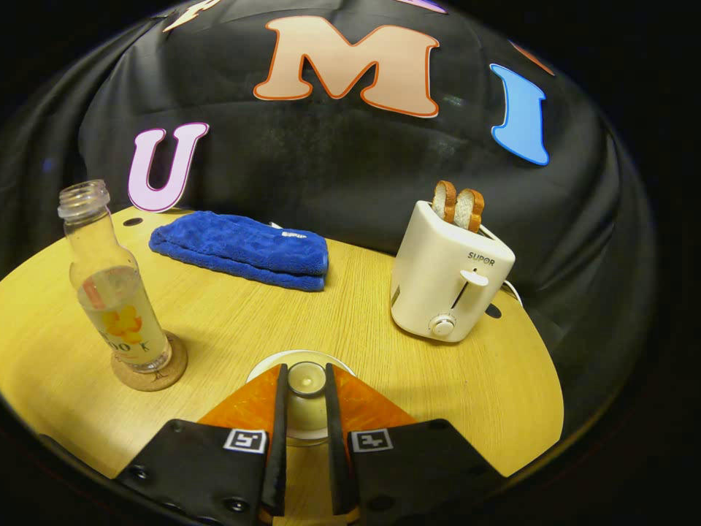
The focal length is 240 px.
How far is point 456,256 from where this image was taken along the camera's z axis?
0.806ft

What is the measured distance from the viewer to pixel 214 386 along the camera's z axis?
169 mm

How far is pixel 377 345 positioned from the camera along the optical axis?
0.932 ft

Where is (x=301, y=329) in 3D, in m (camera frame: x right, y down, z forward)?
(-0.059, 0.095, 0.280)

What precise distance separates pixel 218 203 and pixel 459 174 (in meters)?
0.597

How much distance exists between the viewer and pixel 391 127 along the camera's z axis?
1.322ft

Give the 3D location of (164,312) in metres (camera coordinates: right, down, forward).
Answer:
(-0.238, 0.073, 0.228)

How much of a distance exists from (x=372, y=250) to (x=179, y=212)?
539 millimetres

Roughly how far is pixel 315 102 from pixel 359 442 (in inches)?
22.08

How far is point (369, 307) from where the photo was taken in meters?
0.355

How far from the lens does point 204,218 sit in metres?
0.413

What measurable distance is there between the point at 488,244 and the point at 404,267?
0.472 ft

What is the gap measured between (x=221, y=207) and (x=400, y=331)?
1.810 feet

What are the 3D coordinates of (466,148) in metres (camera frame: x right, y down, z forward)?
(0.255, -0.267, 0.395)

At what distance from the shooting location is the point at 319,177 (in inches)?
19.19

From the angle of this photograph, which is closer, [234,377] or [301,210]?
[234,377]

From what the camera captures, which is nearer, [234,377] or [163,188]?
[234,377]

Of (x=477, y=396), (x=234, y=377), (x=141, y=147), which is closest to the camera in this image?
(x=234, y=377)

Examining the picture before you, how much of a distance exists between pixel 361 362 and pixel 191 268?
314 millimetres

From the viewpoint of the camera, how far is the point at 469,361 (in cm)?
27.9

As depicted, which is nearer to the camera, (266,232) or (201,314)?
(201,314)

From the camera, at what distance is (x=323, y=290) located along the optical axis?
368mm

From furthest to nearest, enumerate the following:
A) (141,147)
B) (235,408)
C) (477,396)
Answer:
(141,147), (477,396), (235,408)
